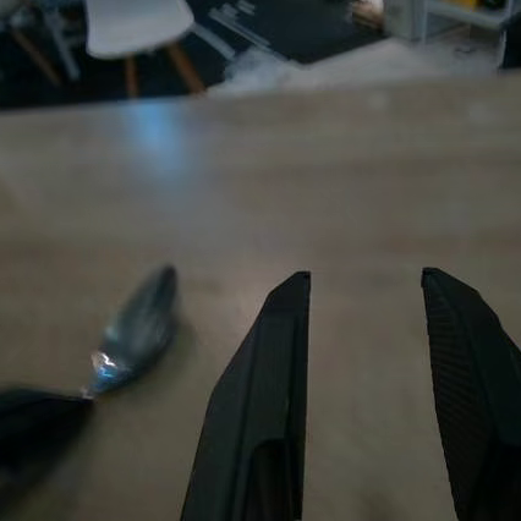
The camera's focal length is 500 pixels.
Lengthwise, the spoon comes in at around 6 cm.
